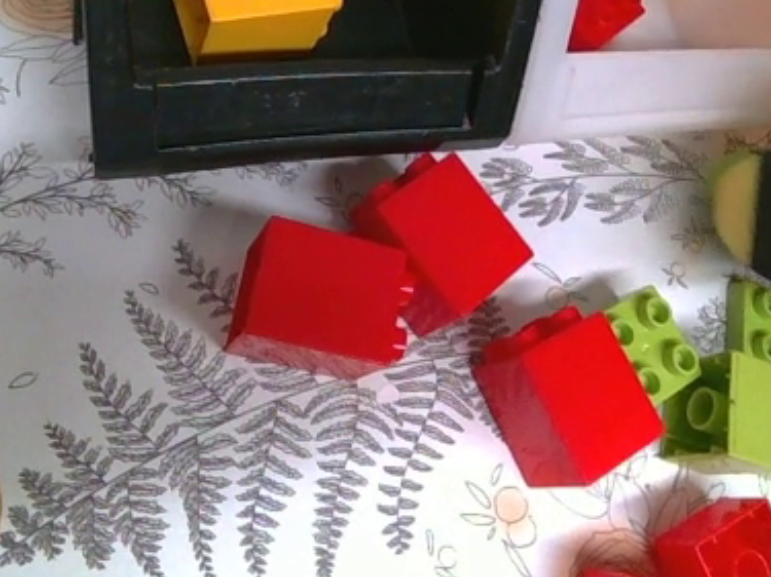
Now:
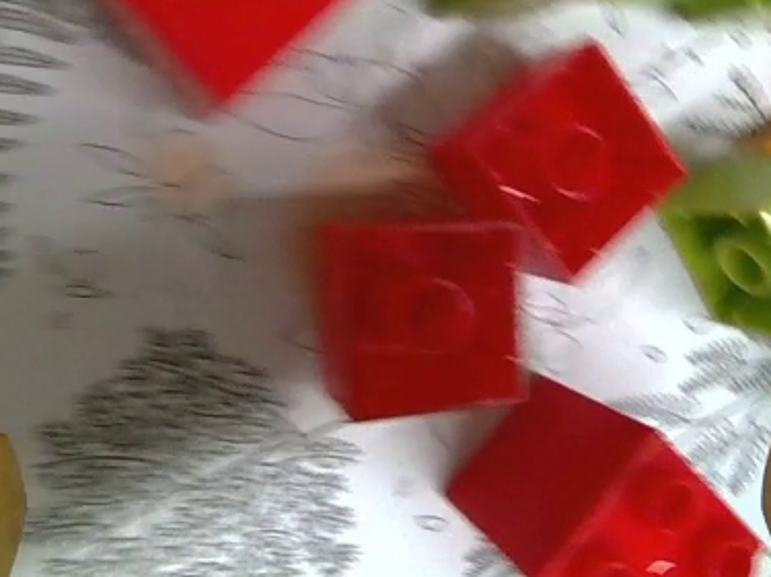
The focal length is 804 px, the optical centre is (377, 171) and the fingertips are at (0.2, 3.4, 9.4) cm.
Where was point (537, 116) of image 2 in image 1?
[732, 539]
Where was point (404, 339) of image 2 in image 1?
out of view
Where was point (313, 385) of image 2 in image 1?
out of view
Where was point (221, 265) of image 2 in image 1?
out of view
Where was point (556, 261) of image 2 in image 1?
out of view
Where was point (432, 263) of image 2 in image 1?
out of view
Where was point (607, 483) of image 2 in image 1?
out of view
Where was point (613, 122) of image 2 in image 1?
out of view
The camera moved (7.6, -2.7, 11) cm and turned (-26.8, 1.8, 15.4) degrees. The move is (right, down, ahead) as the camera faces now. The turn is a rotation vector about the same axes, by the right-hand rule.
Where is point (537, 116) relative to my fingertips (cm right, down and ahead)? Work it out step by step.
Same point in image 1: (732, 539)
Lens distortion: small
Corrected for the turn = (732, 539) rotated by (26.8, -1.8, -15.4) degrees = (709, 49)
Shift in x = 709 - 537 = 172 px
Pixels from centre = 709 - 377 = 332 px
Depth = (focal length × move right - pixels from centre × move ahead) / shift = (804 × 7.6 - 332 × 11) / 172 = (6110.4 - 3652) / 172 = 2458.4 / 172 = 14.3 cm
Right of the camera = (x - centre x) × depth / focal length = (537 - 377) × 14.3 / 804 = 2.8 cm
Down from the camera = (y - centre y) × depth / focal length = (116 - 171) × 14.3 / 804 = -1.0 cm
From the fingertips = (right, down, depth) - fingertips = (2.8, -1.0, 14.3) - (0.2, 3.4, 9.4) = (2.6, -4.4, 4.9) cm
Would the fingertips close on that exact spot? no
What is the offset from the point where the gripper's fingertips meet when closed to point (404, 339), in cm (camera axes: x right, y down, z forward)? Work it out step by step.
Same point in image 1: out of view, so can't triangulate
Depth ≈ 13.1 cm
Right of the camera = (x - centre x) × depth / focal length = (404 - 377) × 13.1 / 804 = 0.4 cm
Down from the camera = (y - centre y) × depth / focal length = (339 - 171) × 13.1 / 804 = 2.7 cm
From the fingertips = (right, down, depth) - fingertips = (0.4, 2.7, 13.1) - (0.2, 3.4, 9.4) = (0.2, -0.7, 3.7) cm
Would the fingertips close on that exact spot? no
